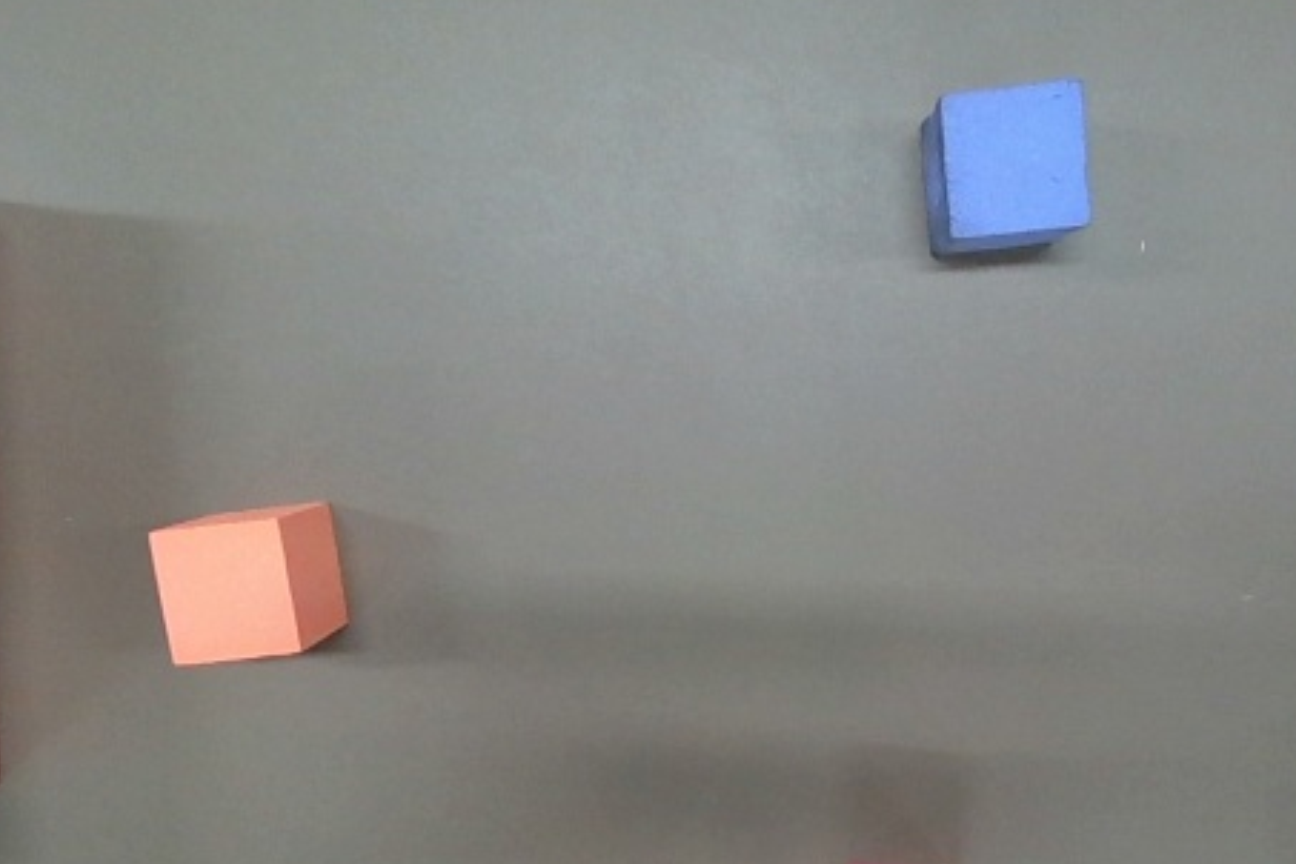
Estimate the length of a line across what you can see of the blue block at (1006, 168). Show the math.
Real size ≈ 6.2 cm
Edge pixels: (998, 89), (1015, 246)
Size in the image = √((1015 − 998)² + (246 − 89)²) = 158 px
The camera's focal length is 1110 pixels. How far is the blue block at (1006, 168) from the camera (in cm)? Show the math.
Distance = focal length × real size ÷ size in the image = 1110 × 6.2 ÷ 158 = 43.6 cm
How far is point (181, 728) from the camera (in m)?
0.567
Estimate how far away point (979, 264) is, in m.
0.520
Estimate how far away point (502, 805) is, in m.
0.572
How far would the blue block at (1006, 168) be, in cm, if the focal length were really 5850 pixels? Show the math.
Distance = focal length × real size ÷ size in the image = 5850 × 6.2 ÷ 158 = 229.6 cm
